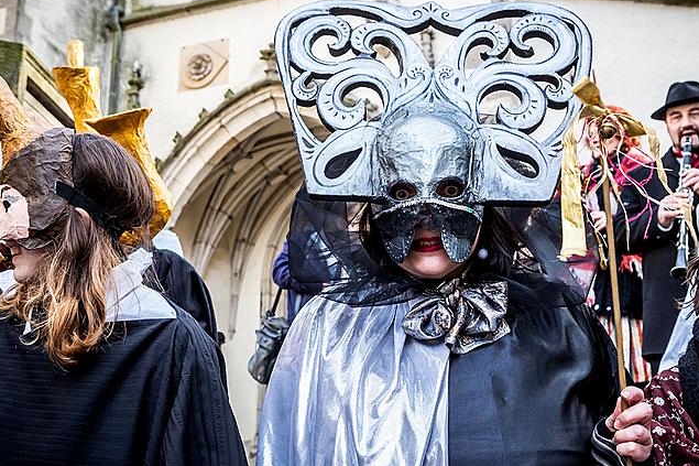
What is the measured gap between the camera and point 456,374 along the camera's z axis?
6.76 ft

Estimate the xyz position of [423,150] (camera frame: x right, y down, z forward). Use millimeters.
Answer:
(197, -220, 2087)

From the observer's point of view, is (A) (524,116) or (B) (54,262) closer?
(B) (54,262)

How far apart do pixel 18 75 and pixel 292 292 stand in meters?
2.82

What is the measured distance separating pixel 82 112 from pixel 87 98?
0.06 meters

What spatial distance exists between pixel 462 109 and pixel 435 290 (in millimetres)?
536

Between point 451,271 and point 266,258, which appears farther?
point 266,258

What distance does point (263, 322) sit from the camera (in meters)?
4.52

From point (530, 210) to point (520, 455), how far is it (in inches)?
28.2

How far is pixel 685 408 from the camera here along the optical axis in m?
1.93

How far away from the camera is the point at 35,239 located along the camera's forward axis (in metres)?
1.96

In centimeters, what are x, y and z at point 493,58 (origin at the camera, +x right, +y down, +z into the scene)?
(45, -54, 241)

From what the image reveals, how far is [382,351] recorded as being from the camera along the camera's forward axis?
215 cm

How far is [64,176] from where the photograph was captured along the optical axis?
1.98 meters

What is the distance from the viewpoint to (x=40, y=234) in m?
1.96

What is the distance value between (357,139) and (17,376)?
1092mm

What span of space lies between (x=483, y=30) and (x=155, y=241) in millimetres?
2272

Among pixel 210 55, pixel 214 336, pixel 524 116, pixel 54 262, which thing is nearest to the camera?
pixel 54 262

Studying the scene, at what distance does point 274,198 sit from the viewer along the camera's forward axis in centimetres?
1095

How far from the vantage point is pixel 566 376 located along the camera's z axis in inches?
79.5

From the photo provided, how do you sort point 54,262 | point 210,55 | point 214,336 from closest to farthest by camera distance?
point 54,262
point 214,336
point 210,55

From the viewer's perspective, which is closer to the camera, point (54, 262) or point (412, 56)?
point (54, 262)

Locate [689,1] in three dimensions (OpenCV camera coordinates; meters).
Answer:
(4.06, -2.76, 9.23)
